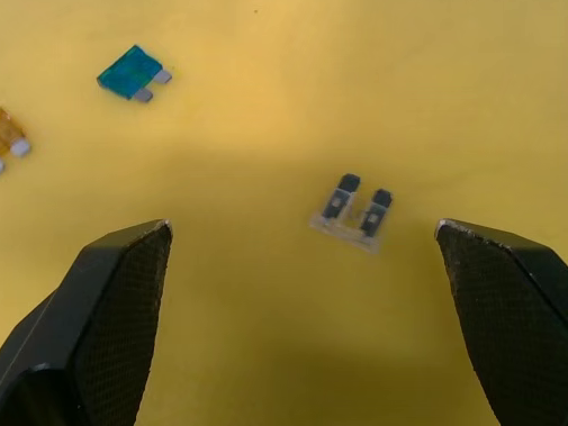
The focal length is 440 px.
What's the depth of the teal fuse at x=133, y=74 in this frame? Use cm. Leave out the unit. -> 14.1
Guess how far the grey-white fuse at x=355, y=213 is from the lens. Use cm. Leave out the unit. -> 11.6
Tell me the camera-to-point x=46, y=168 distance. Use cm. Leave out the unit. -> 12.8
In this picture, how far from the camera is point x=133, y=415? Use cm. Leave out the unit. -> 7.4
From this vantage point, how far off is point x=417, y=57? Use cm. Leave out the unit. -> 14.2
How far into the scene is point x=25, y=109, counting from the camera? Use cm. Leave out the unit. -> 14.0
